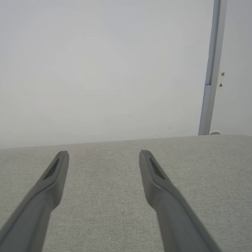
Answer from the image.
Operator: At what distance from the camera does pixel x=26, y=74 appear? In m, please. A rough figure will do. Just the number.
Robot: 0.54
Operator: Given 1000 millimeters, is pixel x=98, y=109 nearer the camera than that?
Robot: Yes.
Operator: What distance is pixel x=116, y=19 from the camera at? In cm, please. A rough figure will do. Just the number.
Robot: 50
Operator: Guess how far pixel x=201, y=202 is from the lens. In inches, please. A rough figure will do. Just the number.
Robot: 11
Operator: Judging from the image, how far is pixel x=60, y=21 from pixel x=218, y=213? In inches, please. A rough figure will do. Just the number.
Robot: 23
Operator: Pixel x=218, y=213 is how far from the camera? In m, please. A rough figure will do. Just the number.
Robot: 0.26
